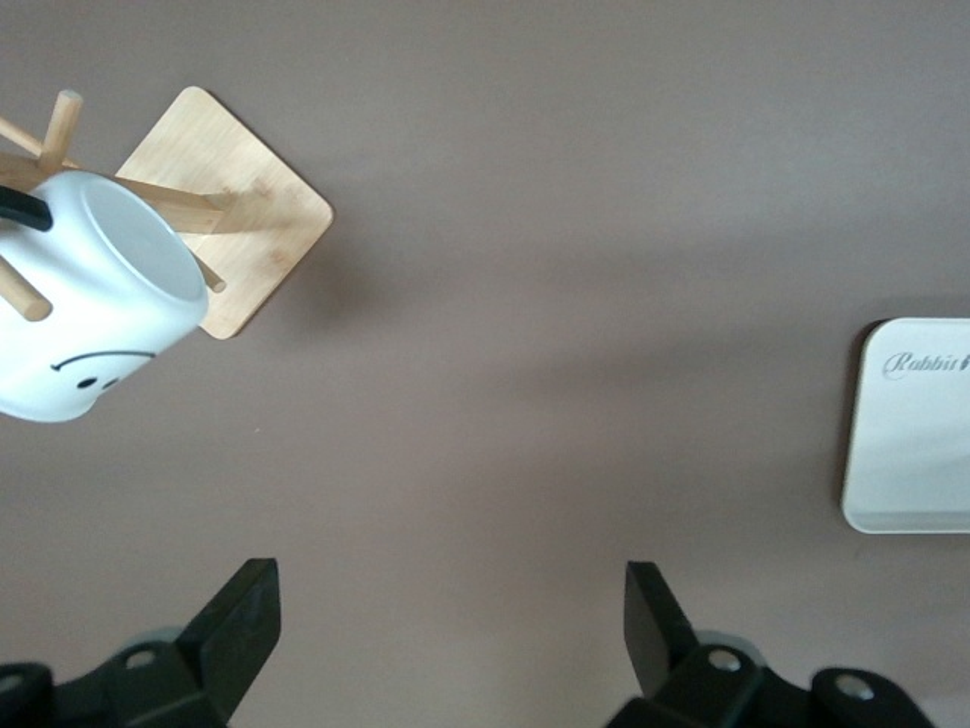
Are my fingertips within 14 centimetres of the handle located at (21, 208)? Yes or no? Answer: no
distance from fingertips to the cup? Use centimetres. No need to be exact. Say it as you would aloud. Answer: eighteen centimetres
